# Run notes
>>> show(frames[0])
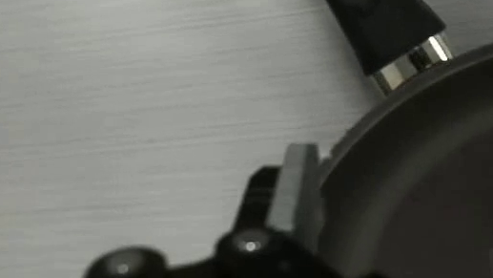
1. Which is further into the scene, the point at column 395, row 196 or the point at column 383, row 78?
point at column 395, row 196
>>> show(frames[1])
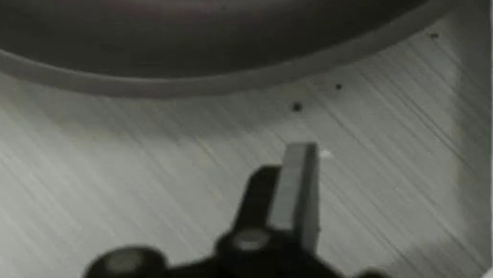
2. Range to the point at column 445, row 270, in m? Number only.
0.255
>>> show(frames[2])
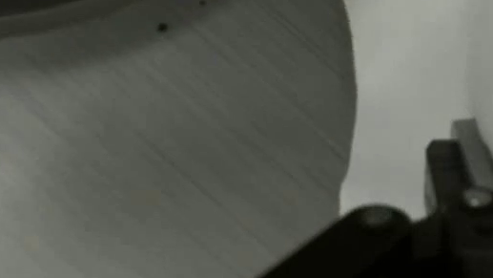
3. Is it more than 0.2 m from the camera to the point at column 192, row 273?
yes
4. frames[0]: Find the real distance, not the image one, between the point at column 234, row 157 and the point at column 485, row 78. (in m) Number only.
0.152
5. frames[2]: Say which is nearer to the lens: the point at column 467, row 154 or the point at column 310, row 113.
point at column 467, row 154
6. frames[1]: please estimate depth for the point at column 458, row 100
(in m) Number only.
0.255
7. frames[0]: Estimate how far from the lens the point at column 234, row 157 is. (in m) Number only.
0.404
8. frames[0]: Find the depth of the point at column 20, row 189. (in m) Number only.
0.458
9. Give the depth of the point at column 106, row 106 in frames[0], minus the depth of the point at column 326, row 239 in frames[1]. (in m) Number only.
0.160
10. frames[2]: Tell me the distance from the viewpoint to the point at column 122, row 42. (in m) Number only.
0.272
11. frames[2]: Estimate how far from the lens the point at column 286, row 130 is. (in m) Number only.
0.261
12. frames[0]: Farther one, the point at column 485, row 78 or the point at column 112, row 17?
point at column 112, row 17
